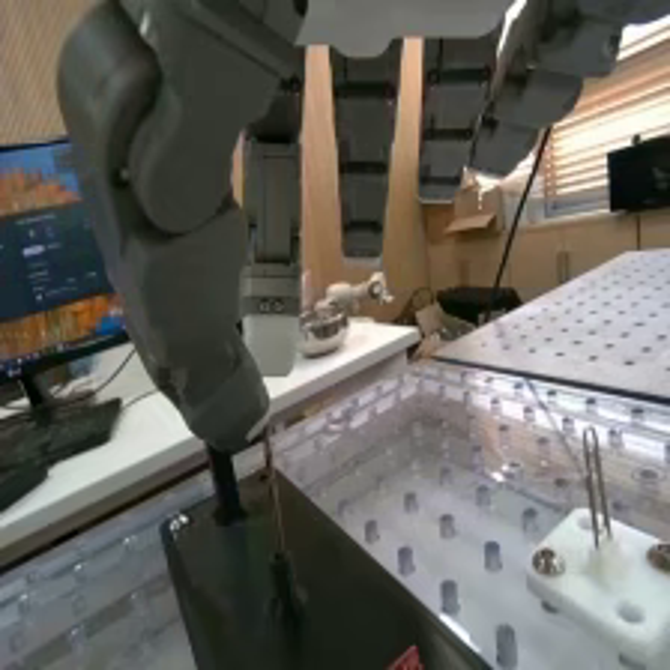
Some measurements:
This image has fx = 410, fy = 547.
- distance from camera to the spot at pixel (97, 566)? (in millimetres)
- 221 millimetres
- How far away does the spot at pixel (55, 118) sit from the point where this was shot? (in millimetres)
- 2182 millimetres
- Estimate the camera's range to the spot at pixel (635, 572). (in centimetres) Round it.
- 13 centimetres
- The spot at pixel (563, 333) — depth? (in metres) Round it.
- 0.36 metres
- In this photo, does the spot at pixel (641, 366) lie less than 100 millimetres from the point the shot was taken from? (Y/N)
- N
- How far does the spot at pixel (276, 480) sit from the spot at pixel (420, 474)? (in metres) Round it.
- 0.08 metres
